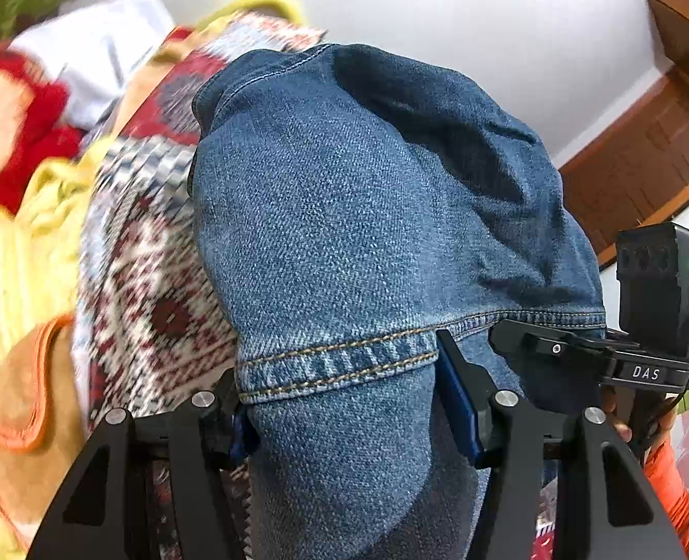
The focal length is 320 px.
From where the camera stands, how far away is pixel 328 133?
0.366 feet

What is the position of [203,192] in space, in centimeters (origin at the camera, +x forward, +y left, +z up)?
(11.1, 5.5, 3.3)

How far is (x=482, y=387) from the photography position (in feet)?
0.284

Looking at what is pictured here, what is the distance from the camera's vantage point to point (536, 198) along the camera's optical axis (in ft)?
0.481

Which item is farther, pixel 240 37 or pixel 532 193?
pixel 240 37

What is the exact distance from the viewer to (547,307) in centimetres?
15.0

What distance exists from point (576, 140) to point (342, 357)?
260.2 cm

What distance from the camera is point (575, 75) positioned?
1.237 metres

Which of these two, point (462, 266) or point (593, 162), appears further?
point (593, 162)

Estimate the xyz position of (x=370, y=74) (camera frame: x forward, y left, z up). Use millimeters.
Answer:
(121, -11, 93)

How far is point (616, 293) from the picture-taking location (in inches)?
40.62

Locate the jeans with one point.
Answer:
(355, 234)

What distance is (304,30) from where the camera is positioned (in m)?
0.525

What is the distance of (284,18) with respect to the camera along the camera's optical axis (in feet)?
3.175

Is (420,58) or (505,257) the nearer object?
(505,257)

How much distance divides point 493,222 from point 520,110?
196.9 centimetres

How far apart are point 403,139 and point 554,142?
2.386 m

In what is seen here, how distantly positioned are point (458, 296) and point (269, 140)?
0.103m
